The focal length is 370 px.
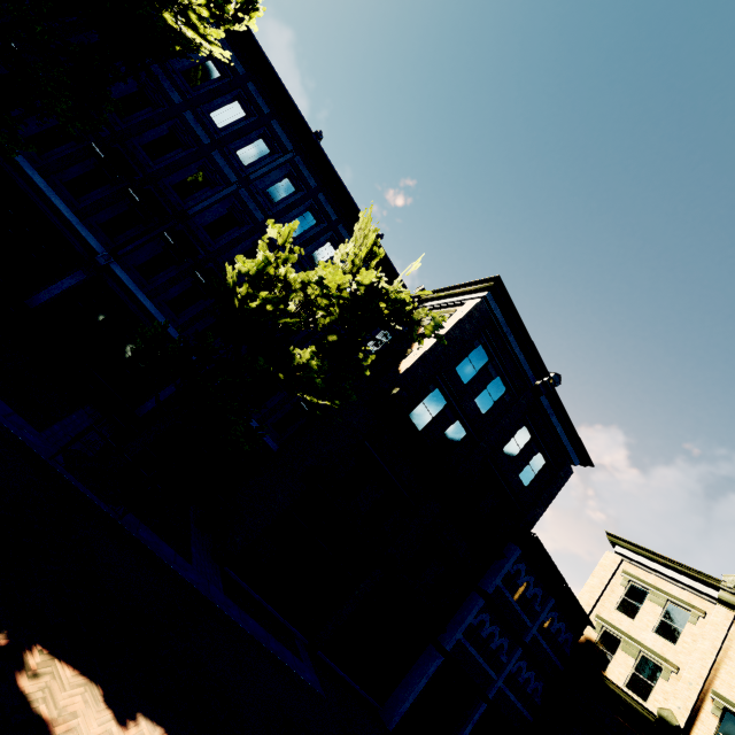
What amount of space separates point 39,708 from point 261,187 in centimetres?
1647

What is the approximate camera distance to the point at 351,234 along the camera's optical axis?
693 inches

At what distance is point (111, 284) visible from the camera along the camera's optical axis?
44.0ft

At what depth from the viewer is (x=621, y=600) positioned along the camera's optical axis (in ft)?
66.4

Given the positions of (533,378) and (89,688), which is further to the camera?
(533,378)

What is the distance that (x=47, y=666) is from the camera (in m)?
4.53

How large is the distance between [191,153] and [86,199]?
4129 mm

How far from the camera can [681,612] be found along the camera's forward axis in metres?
18.5

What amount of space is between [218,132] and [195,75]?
7.18 ft

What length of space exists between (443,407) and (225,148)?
14.0 meters

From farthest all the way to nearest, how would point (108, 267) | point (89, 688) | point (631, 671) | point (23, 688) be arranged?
point (631, 671) > point (108, 267) > point (89, 688) > point (23, 688)

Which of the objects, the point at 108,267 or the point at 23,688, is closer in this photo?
the point at 23,688

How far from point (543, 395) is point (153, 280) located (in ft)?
58.8

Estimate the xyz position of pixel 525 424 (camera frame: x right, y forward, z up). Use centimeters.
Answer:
(764, 1778, -275)

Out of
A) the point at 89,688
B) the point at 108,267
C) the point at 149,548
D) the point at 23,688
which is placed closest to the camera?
the point at 23,688

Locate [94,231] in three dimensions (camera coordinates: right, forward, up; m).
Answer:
(-9.88, 13.31, 4.93)

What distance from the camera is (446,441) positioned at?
51.9 feet

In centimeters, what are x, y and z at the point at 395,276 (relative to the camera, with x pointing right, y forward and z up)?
(139, 1820, 452)

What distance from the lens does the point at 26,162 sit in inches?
479

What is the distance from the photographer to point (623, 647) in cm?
1852

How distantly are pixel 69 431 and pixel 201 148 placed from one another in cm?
1150

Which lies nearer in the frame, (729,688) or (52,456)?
(52,456)

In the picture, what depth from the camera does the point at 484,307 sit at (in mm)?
15953
